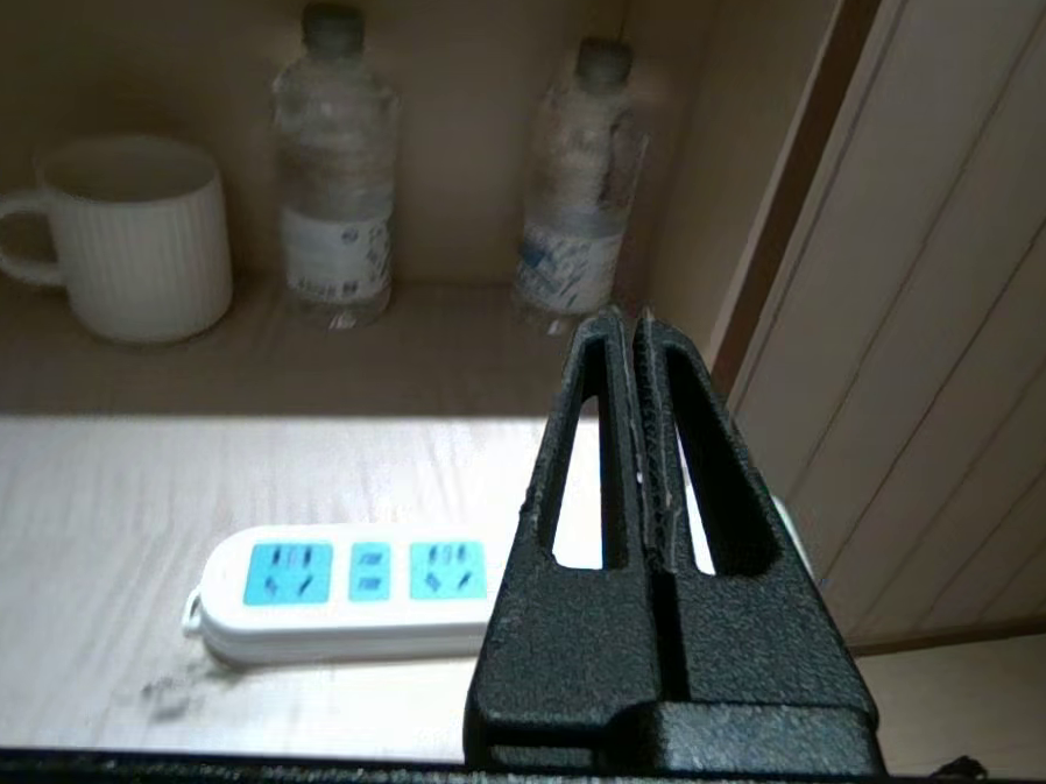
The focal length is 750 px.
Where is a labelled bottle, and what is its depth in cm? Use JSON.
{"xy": [336, 110], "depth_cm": 41.7}
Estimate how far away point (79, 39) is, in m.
0.427
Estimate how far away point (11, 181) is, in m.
0.467
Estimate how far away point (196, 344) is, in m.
0.491
